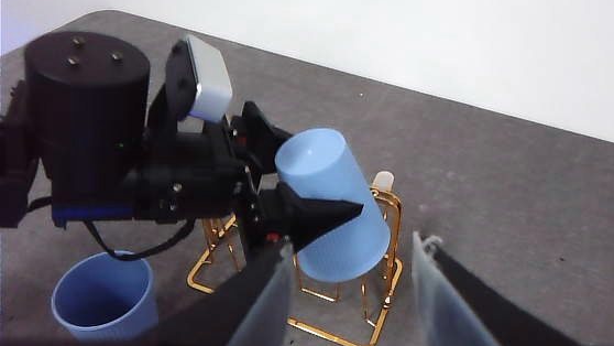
If a push sent the held cup at x=348, y=241 sliding away from the standing cup at x=102, y=293, which direction would it head from the camera's viewpoint, left or right? right
If the photo is rotated 90 degrees clockwise, which ends up farther left: the standing cup at x=102, y=293 or the held cup at x=348, y=241? the standing cup
Would shifting the standing cup at x=102, y=293 a little to the right in the picture bring it closer to the held cup at x=348, y=241 there? yes
With y measured downward from the top of the image, whose center has the higher y number, the held cup at x=348, y=241 or the standing cup at x=102, y=293? the standing cup
